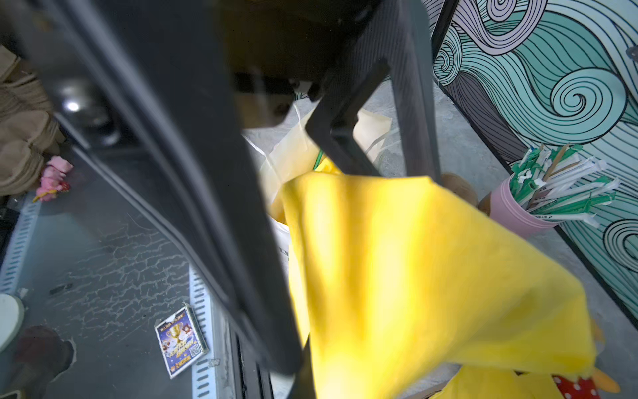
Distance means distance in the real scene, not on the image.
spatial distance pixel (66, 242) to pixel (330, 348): 73.7 cm
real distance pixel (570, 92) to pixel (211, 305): 87.2 cm
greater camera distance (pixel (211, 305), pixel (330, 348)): pixel (211, 305)
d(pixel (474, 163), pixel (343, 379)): 70.9 cm
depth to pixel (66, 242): 50.2 cm
